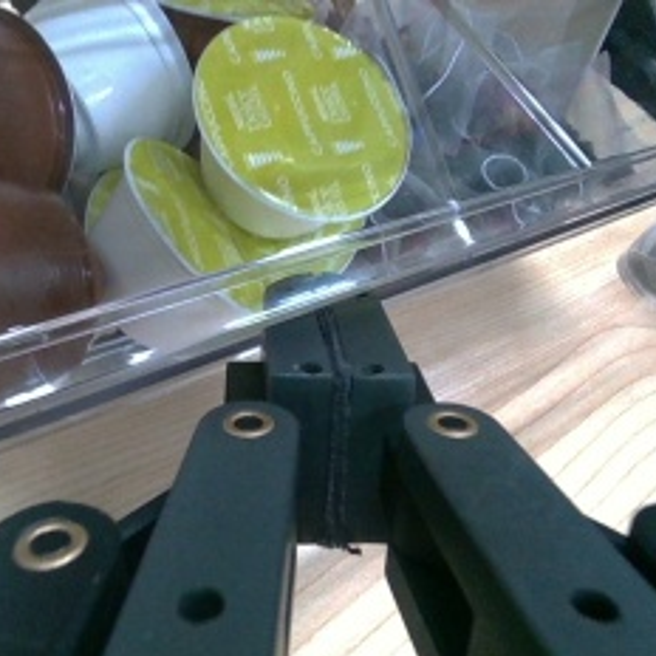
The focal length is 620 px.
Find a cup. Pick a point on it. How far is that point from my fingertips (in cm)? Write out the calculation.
Where the fingertips would meet: pixel (329, 350), depth: about 11.2 cm
Cup: pixel (108, 35), depth: about 14.2 cm
Ahead = object depth - fingertip depth = 14.2 - 11.2 = 3.0 cm
Right of the fingertips: about -4.8 cm
Down from the fingertips: about -7.3 cm
Straight-line distance = sqrt(ahead^2 + right^2 + down^2) = sqrt(3.0^2 + (-4.8)^2 + (-7.3)^2) = 9.2 cm
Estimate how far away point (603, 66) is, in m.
0.232
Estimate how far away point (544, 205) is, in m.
0.207
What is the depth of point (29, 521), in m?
0.063
